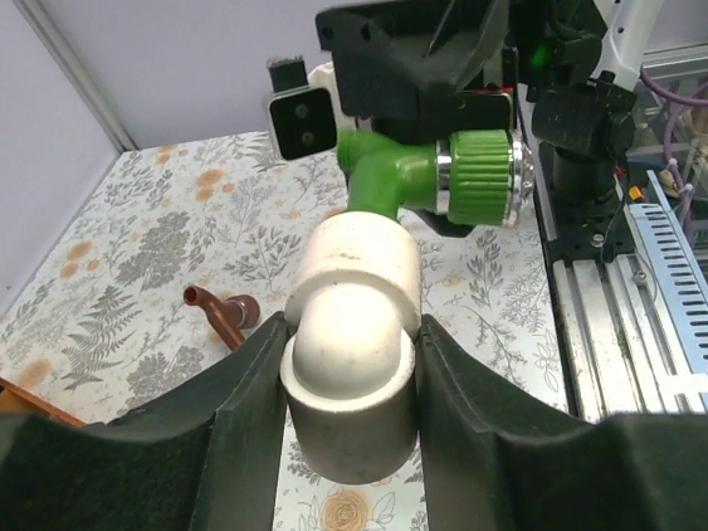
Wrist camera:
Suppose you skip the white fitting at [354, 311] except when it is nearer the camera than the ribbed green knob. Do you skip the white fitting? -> no
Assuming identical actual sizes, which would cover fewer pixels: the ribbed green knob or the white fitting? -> the ribbed green knob
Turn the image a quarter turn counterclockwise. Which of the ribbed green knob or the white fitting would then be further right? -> the white fitting
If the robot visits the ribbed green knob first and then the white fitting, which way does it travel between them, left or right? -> left
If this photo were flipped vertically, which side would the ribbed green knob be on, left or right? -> right
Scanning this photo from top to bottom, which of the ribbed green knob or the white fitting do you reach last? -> the white fitting
